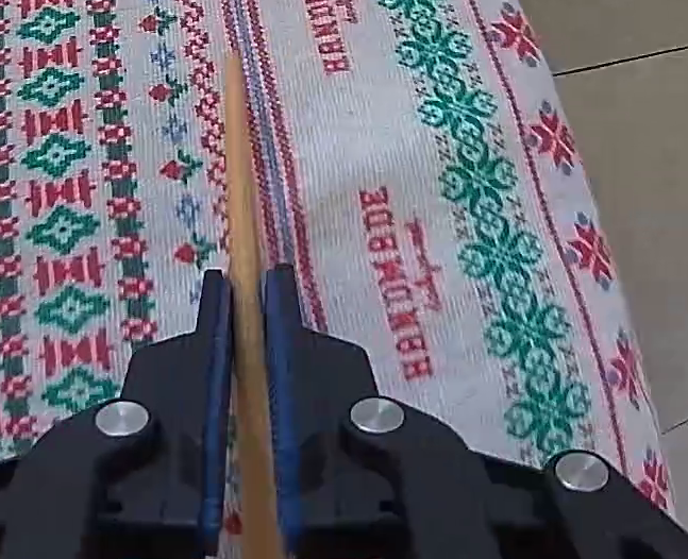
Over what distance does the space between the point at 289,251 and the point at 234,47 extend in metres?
0.052

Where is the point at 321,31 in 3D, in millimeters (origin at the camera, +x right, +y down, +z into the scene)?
(-5, -60, 151)

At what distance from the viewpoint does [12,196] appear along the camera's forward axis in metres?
0.137

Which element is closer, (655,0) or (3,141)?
(3,141)

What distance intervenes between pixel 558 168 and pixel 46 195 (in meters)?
0.121

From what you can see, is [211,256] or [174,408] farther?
[211,256]

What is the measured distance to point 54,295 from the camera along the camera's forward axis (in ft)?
0.440

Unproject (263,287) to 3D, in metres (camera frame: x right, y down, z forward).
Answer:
(-0.015, 0.002, 0.123)

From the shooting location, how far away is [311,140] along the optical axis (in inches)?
5.72

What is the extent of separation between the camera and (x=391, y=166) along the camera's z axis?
0.146m

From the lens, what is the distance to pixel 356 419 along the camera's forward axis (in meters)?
0.085

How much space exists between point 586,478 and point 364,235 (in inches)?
3.11

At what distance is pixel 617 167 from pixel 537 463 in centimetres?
41.9

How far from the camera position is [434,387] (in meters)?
0.136

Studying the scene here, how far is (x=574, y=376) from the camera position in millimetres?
139

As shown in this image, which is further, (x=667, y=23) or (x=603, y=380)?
(x=667, y=23)

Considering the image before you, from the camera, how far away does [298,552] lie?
7.6cm

